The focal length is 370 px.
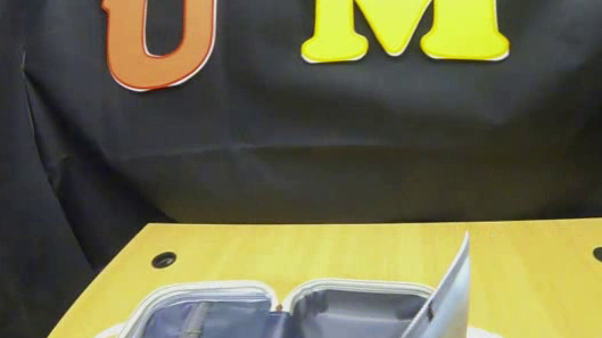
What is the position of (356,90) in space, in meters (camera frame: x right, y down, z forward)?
(0.085, -0.147, 0.579)

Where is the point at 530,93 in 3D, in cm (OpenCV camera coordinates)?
(36.5, -15.6, 49.8)

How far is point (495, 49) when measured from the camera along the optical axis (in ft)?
1.610

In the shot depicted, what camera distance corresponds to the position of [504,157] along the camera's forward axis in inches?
21.78

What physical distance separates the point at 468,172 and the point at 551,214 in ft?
0.680

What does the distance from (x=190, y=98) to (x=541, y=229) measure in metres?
0.724

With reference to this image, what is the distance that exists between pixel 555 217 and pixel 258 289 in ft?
1.892

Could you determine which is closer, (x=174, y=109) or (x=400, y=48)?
(x=400, y=48)

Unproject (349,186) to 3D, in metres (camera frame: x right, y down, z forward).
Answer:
(0.088, 0.035, 0.651)

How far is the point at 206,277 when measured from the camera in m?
0.581

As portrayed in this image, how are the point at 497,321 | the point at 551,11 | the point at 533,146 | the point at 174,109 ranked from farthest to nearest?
the point at 174,109, the point at 533,146, the point at 551,11, the point at 497,321

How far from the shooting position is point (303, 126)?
0.627m

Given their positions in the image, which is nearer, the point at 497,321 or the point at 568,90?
the point at 497,321

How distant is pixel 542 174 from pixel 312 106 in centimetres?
43.5

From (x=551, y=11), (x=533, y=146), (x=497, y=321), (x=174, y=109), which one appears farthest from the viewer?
(x=174, y=109)

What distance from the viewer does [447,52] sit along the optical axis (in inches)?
20.32

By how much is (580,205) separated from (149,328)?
77.6 cm

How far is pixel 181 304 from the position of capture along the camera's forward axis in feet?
1.454

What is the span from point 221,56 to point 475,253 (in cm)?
59.2

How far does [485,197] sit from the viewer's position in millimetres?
593

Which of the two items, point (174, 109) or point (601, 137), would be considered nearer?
point (601, 137)

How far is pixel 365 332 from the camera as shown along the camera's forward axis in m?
0.401

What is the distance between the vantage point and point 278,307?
399 millimetres
